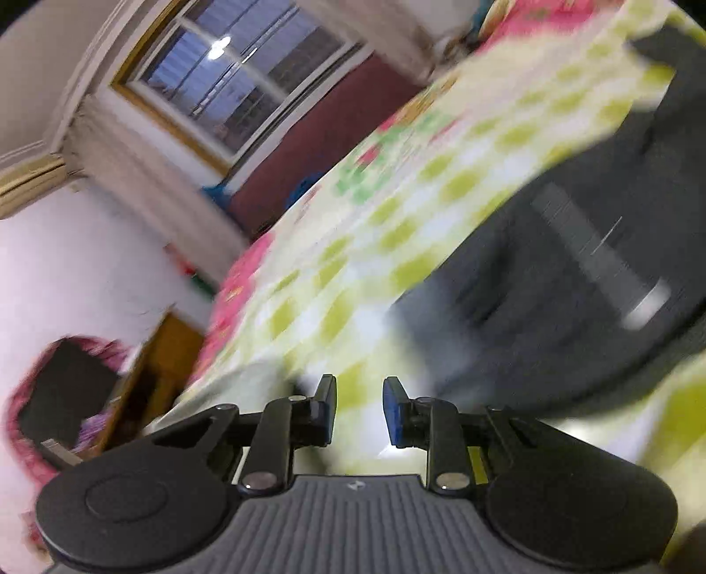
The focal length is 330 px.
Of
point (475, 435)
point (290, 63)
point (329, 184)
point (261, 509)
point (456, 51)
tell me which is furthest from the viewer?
point (290, 63)

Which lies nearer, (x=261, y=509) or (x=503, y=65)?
(x=261, y=509)

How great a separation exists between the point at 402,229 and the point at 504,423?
0.386 m

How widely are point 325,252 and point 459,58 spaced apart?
1900 mm

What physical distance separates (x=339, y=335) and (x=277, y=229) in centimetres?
96.2

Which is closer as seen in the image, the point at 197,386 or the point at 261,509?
the point at 261,509

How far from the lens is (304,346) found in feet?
1.346

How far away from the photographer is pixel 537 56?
1.584 ft

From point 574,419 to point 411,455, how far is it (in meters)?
0.106

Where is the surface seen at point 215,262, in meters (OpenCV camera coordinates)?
(-1.042, -0.338, 2.308)

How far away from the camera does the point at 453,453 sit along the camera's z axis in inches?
2.72

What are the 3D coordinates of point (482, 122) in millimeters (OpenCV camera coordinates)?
(224, -321, 473)

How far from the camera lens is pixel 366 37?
158.9 cm

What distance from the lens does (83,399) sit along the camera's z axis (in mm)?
1087

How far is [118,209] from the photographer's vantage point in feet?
6.828

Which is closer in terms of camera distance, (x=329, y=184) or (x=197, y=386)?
(x=197, y=386)

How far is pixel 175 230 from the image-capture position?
2182 millimetres

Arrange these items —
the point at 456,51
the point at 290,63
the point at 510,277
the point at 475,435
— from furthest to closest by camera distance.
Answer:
1. the point at 290,63
2. the point at 456,51
3. the point at 510,277
4. the point at 475,435

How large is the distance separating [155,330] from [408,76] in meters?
2.099

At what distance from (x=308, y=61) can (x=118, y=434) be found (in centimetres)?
255.1

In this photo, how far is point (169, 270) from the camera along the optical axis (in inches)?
88.76

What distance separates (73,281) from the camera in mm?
1498

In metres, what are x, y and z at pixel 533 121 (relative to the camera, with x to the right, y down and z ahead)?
(0.256, -0.265, 0.362)
